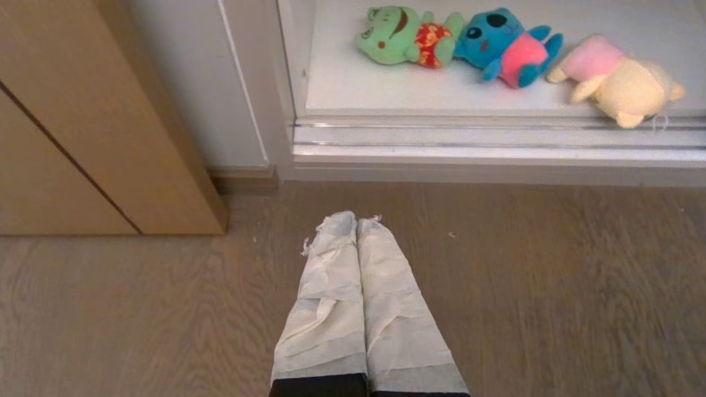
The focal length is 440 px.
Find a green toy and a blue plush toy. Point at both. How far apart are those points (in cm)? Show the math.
Green toy: at (405, 38), depth ≈ 79.9 cm
Blue plush toy: at (503, 49), depth ≈ 77.2 cm
Difference in the image plane ≈ 17.2 cm
Depth difference = 79.9 - 77.2 = 2.7 cm
Total distance = √(difference in the image plane² + depth difference²) = √(17.2² + 2.7²) = 17.4 cm
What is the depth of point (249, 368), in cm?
71.1
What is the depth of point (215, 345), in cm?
73.1
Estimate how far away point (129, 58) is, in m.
0.453
